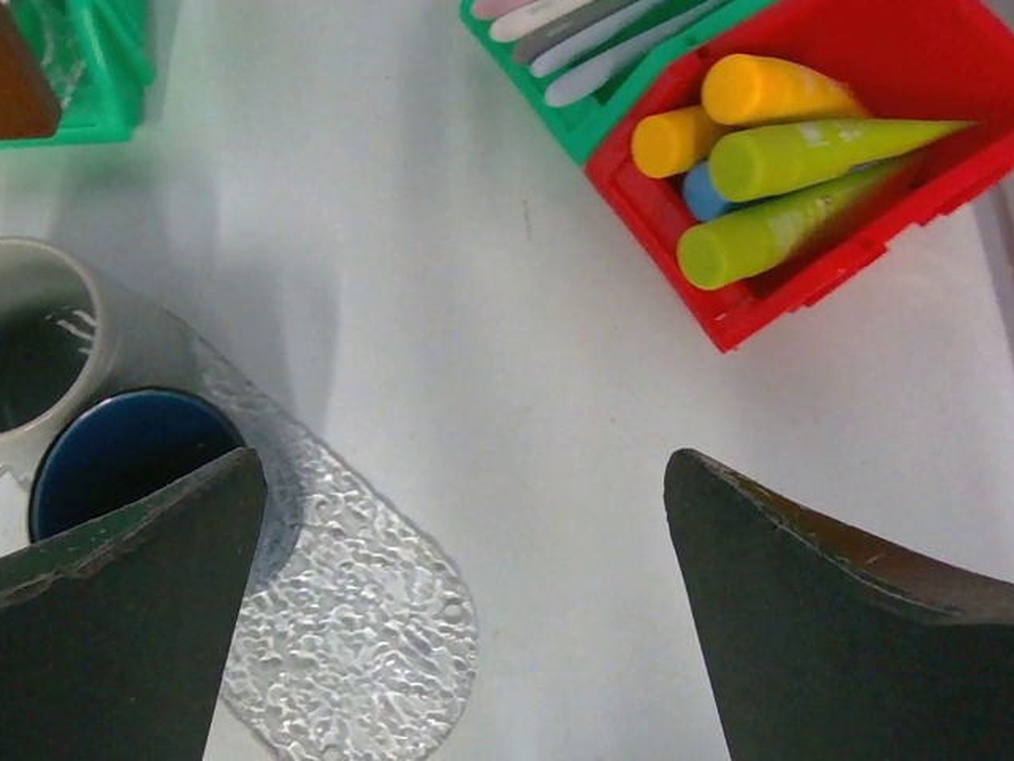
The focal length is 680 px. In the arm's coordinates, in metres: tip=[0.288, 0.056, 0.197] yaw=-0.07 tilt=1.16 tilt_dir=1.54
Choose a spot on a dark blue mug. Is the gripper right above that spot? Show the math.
Dark blue mug: at (152, 432)
Spot straight below the gripper: (494, 523)
Gap right in the picture ≈ -0.145 m
Gap up in the picture ≈ 0.035 m
Picture right, in the arm's axes = (cos(yaw), sin(yaw)) = (cos(-0.07), sin(-0.07)) = (0.998, -0.070)
Picture up, in the arm's axes = (-sin(yaw), cos(yaw)) = (0.070, 0.998)
Move = gap right × picture right + gap up × picture up = -0.145 × (0.998, -0.070) + 0.035 × (0.070, 0.998) = (-0.142, 0.045) m
Target = tip + move = (0.288, 0.056) + (-0.142, 0.045) = (0.146, 0.101) m
Length of the move = √((-0.142)² + 0.045²) = 0.149 m
Lined up (within 0.02 m)? 0.149 ≥ 0.02, so no
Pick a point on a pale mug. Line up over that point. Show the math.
Pale mug: at (21, 336)
Spot straight below the gripper: (494, 523)
Gap right in the picture ≈ -0.240 m
Gap up in the picture ≈ 0.091 m
Picture right, in the arm's axes = (cos(yaw), sin(yaw)) = (cos(-0.07), sin(-0.07)) = (0.998, -0.070)
Picture up, in the arm's axes = (-sin(yaw), cos(yaw)) = (0.070, 0.998)
Move = gap right × picture right + gap up × picture up = -0.240 × (0.998, -0.070) + 0.091 × (0.070, 0.998) = (-0.233, 0.108) m
Target = tip + move = (0.288, 0.056) + (-0.233, 0.108) = (0.055, 0.164) m
Length of the move = √((-0.233)² + 0.108²) = 0.257 m
Lined up already (within 0.02 m)? 0.257 ≥ 0.02, so no
